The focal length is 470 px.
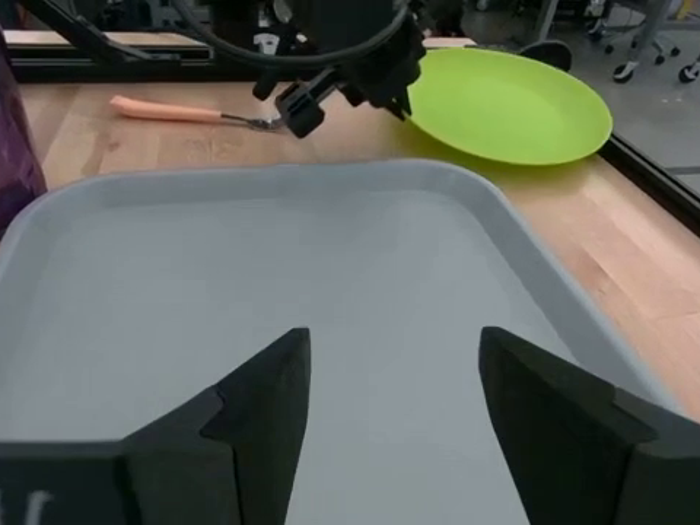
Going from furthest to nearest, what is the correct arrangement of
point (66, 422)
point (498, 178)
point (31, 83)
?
point (31, 83) → point (498, 178) → point (66, 422)

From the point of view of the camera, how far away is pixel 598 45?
3.464 m

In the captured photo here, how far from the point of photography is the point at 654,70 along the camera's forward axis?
10.350 feet

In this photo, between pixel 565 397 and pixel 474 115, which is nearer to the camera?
pixel 565 397

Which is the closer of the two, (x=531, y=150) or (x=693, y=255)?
(x=693, y=255)

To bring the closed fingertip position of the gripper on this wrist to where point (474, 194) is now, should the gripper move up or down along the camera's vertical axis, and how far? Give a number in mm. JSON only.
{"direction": "up", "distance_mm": 75}

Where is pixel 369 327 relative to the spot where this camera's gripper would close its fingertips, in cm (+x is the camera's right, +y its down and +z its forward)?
(0.2, 2.1, 18.1)

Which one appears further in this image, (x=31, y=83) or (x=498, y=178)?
(x=31, y=83)

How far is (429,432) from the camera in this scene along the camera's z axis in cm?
23.9

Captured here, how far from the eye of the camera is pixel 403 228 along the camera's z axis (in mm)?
371

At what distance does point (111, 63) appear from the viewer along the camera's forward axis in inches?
20.70

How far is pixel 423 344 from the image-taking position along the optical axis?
0.284 meters

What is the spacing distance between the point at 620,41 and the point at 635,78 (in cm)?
62.5

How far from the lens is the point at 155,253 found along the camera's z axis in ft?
1.070

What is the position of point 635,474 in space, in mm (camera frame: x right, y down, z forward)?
(34, 25, 56)

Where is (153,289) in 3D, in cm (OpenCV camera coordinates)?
(-12.5, 1.7, 30.0)

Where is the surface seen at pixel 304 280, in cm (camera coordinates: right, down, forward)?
(-3.1, 1.2, 31.8)

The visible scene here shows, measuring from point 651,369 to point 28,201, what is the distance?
0.405 m

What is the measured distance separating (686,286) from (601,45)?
3858 mm

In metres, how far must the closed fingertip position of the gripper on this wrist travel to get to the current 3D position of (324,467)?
0.139

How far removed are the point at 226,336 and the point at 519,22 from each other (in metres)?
3.947

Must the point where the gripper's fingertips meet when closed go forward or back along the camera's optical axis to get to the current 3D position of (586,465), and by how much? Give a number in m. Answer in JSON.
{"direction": "back", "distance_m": 0.044}

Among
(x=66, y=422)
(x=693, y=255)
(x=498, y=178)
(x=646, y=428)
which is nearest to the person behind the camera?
(x=646, y=428)

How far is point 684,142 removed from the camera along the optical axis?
2336 millimetres

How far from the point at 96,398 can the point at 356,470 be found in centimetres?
13.6

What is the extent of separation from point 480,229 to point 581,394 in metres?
0.316

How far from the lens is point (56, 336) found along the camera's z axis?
267mm
